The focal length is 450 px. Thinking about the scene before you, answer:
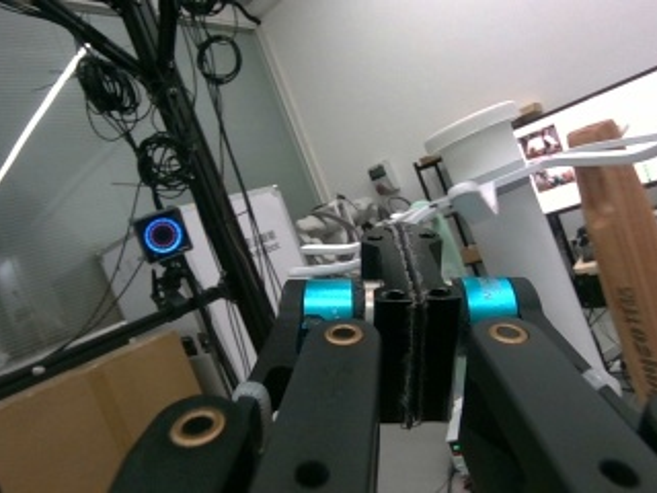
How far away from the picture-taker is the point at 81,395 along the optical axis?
1709mm

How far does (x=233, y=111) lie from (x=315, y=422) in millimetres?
3595

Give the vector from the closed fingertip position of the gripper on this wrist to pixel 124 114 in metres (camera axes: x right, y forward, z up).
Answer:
(-0.637, 1.277, 0.411)

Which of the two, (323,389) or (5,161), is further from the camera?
(5,161)

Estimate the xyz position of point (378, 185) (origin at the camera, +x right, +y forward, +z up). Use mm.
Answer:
(388, 3404, 464)

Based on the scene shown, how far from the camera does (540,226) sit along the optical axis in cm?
11.1

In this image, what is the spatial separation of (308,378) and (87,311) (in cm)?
279.6

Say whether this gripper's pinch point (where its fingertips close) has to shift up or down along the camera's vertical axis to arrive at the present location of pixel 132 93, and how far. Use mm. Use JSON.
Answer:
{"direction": "up", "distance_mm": 472}

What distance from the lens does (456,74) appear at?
2860 millimetres

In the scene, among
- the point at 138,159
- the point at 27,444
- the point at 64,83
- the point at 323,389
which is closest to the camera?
the point at 323,389

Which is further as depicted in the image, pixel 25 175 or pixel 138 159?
pixel 25 175

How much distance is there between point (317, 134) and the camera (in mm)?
3683

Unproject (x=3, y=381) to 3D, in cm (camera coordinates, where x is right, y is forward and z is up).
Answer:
(-71.0, 100.6, -29.4)

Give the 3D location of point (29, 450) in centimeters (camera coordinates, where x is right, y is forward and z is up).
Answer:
(-101.2, 155.9, -69.4)

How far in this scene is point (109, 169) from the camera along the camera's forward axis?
278.6 centimetres

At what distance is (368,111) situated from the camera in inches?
131.74

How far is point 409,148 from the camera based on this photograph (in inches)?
126.01

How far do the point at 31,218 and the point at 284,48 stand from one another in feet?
7.54

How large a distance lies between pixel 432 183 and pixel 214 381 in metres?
1.96

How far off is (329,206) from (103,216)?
1384 millimetres

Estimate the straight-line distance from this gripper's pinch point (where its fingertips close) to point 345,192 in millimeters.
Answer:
3554

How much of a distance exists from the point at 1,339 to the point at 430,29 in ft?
9.90

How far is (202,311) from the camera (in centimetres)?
134.6

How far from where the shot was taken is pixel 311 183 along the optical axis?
3755 mm

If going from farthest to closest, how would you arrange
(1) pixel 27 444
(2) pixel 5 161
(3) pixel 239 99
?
(3) pixel 239 99 → (2) pixel 5 161 → (1) pixel 27 444

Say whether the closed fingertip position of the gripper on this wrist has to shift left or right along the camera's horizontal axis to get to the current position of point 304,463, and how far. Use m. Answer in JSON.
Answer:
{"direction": "left", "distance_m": 0.017}

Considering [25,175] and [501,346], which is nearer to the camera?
[501,346]
